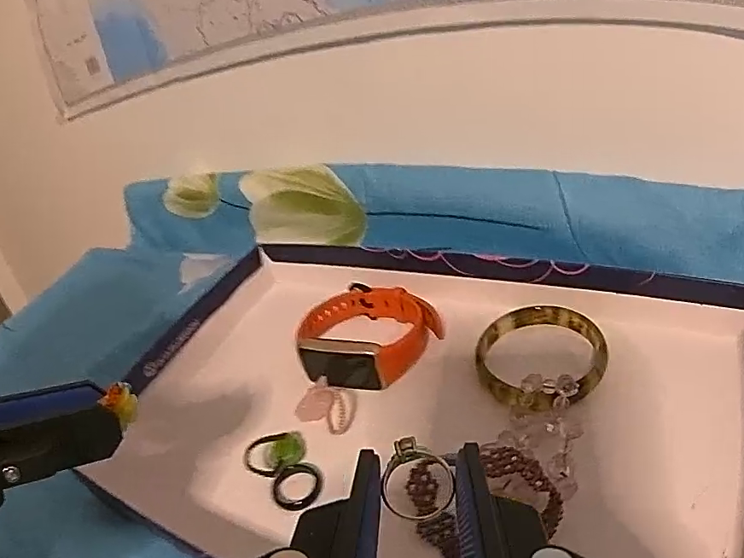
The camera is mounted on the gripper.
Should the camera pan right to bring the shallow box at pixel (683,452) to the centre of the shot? yes
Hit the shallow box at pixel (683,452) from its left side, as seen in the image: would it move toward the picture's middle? no
